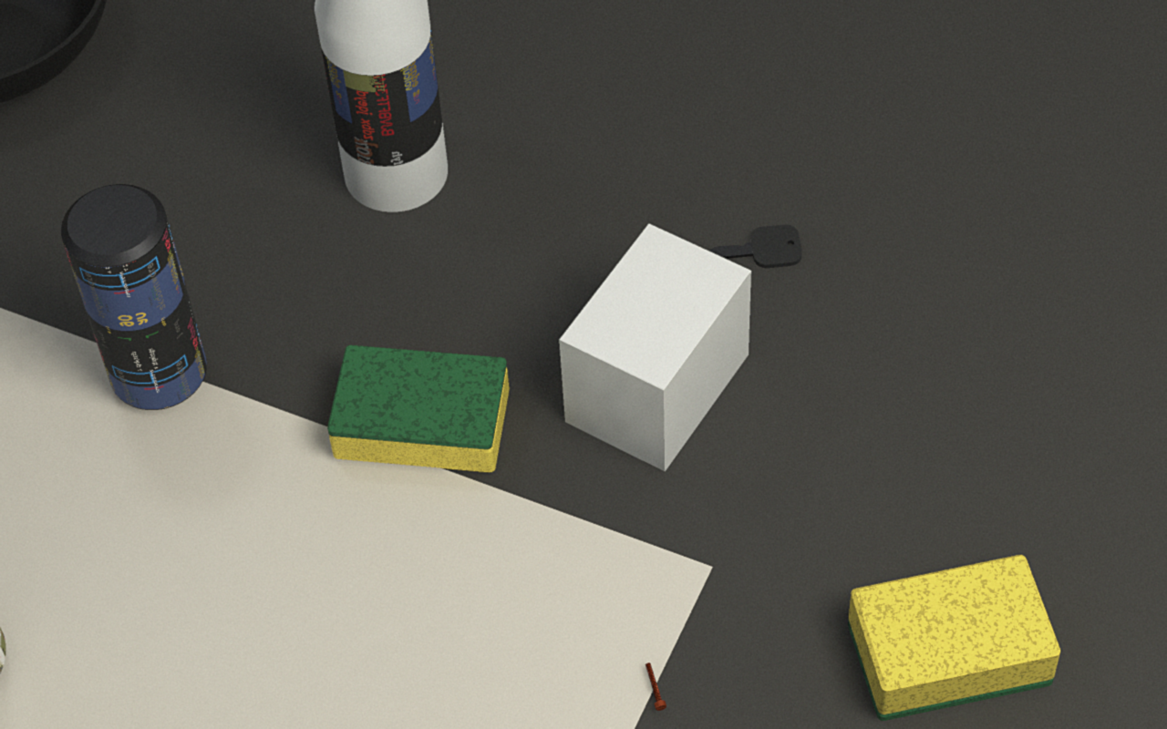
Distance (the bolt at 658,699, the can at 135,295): 1 foot
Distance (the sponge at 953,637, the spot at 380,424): 1 foot
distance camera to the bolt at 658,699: 4 feet
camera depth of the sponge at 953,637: 4 feet
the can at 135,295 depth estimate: 4 feet
